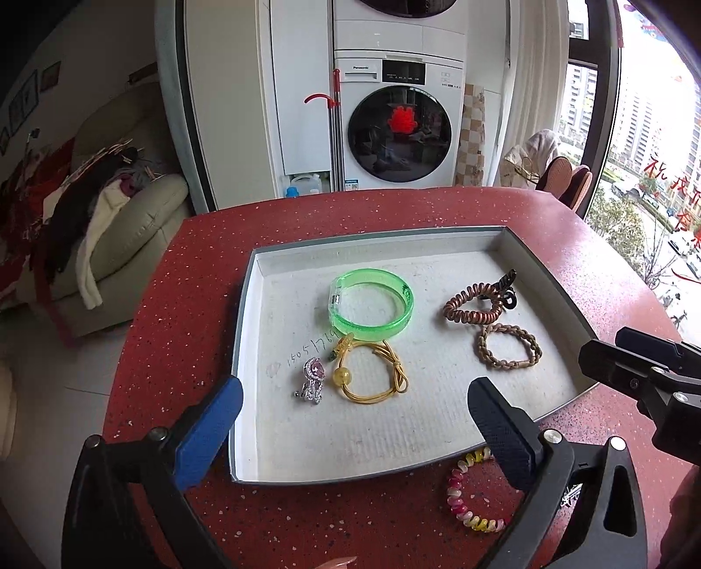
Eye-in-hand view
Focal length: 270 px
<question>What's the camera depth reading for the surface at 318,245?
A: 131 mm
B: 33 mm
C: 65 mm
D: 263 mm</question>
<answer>D</answer>
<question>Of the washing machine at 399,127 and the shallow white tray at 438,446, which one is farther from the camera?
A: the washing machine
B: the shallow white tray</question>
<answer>A</answer>
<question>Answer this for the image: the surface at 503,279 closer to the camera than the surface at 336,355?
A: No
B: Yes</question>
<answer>A</answer>
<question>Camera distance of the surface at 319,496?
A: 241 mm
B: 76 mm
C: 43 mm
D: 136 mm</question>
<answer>D</answer>
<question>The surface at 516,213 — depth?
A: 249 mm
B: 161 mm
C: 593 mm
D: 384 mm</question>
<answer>D</answer>
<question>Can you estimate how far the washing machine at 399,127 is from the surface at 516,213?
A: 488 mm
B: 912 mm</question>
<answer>B</answer>
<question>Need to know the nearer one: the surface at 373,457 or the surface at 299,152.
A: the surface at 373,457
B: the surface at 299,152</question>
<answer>A</answer>
